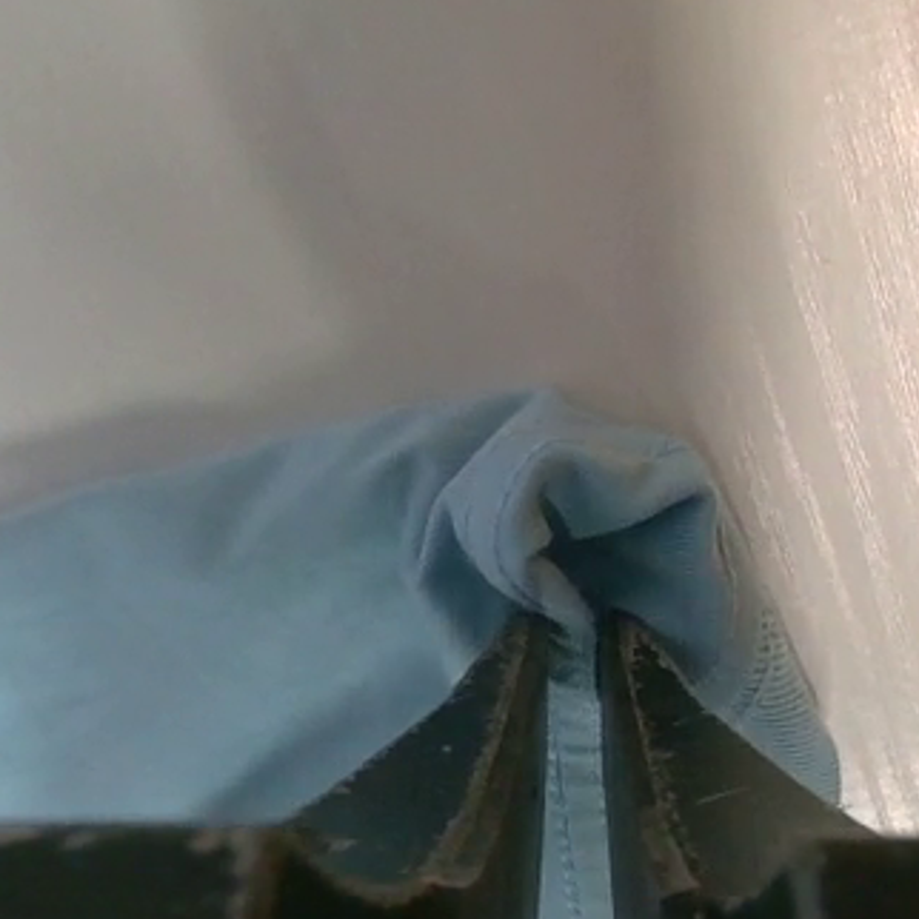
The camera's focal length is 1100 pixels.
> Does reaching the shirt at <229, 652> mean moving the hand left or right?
Left.
